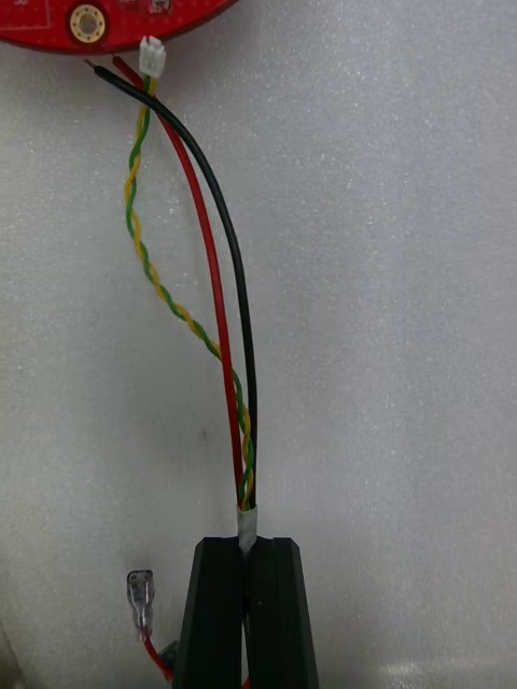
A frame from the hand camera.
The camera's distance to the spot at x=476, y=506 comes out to 12.2 centimeters.
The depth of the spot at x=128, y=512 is 12.2 centimeters.
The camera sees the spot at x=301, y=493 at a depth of 12.0 centimeters.
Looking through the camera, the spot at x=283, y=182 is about 9.6 centimeters away.
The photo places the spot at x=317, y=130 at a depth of 9.2 centimeters.
